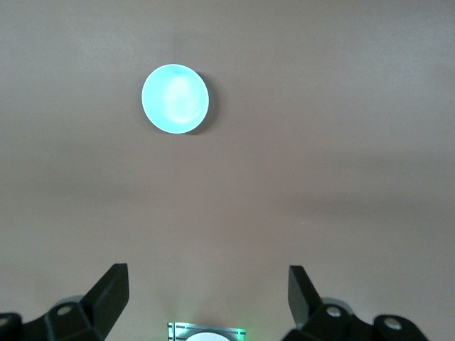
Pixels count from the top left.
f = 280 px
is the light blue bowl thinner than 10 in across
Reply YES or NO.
YES.

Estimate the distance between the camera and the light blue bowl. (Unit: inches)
20.4 in.

